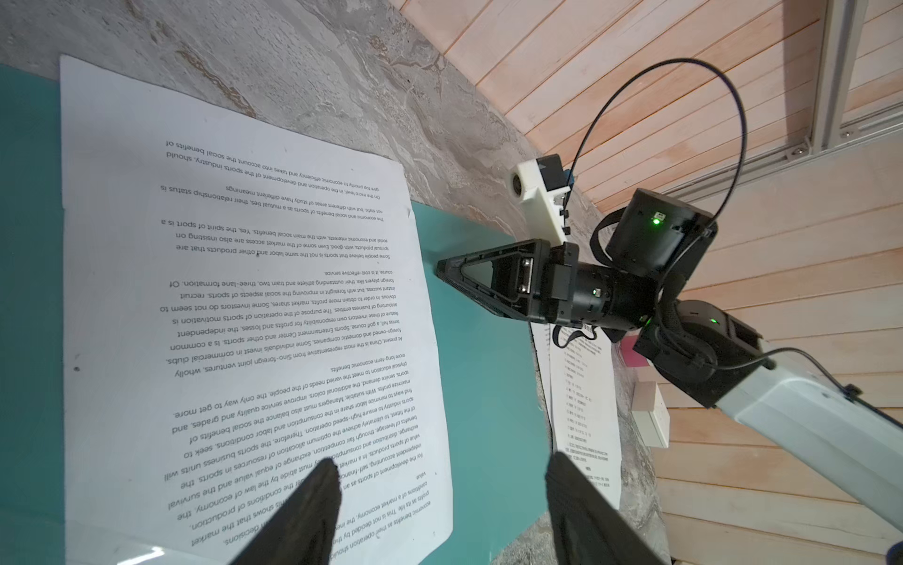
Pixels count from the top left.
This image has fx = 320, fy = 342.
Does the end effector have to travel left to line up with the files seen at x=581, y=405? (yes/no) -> No
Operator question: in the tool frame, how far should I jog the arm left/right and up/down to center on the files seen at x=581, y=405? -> 21.4 cm to the right, then 26.7 cm down
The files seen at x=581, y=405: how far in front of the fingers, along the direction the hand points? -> 28.8 cm
